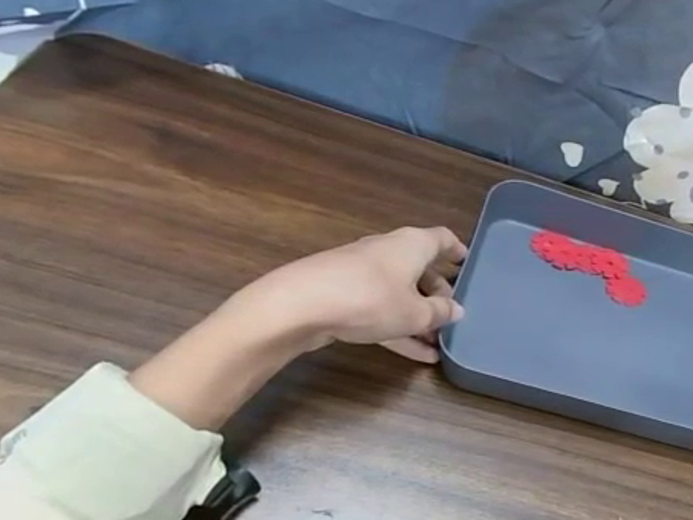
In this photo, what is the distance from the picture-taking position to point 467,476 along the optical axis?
419mm

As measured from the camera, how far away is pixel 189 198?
54.9cm

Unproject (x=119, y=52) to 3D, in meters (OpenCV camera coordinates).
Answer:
(-0.165, -0.175, 0.650)

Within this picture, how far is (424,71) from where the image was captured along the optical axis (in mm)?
573

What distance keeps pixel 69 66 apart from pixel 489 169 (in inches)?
12.58

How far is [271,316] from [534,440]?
7.87 inches

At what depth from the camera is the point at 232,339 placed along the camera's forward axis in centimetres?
33.8

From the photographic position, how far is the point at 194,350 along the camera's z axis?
1.112 feet

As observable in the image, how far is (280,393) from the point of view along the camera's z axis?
0.455 meters

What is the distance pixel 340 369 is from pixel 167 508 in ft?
0.508

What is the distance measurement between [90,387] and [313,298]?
0.098 m

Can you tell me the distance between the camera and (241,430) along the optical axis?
441mm

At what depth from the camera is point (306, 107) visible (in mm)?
626

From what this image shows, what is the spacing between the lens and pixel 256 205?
21.68 inches

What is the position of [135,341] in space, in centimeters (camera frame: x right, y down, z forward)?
(-11.7, 5.4, 47.0)

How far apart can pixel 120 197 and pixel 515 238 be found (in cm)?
26.9

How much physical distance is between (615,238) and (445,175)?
146 mm

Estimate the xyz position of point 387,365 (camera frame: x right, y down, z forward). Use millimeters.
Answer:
(25, 74, 466)
